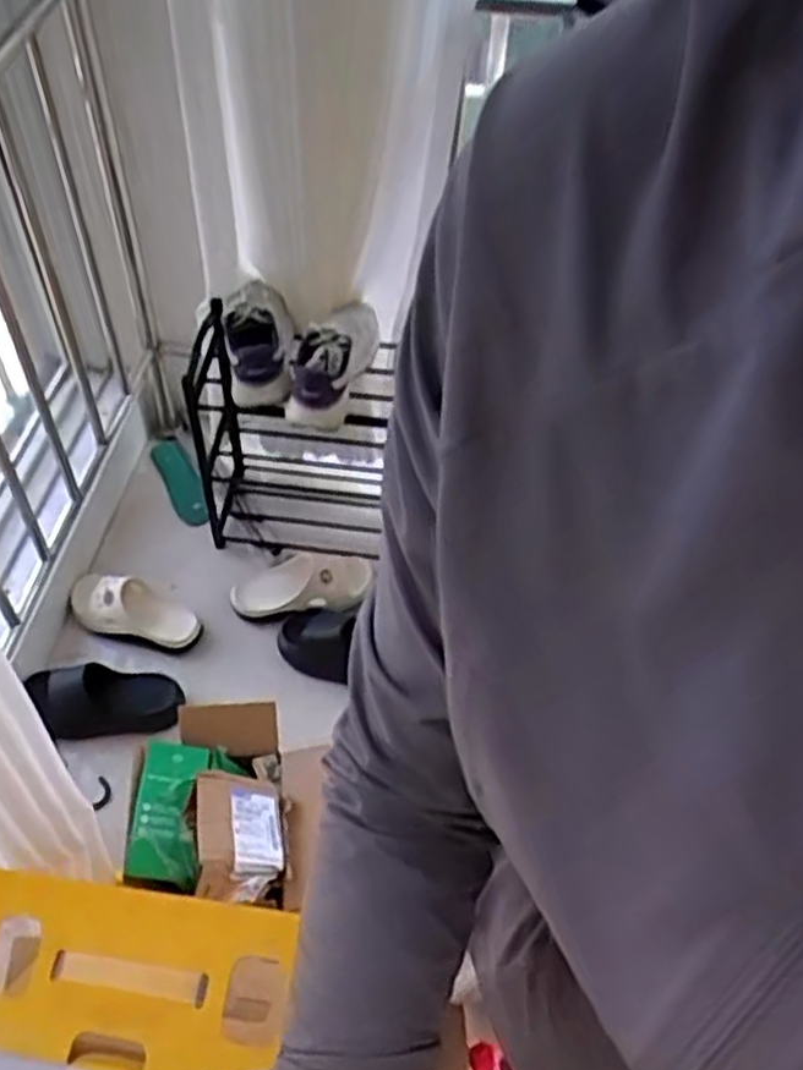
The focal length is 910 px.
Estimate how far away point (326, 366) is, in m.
1.349
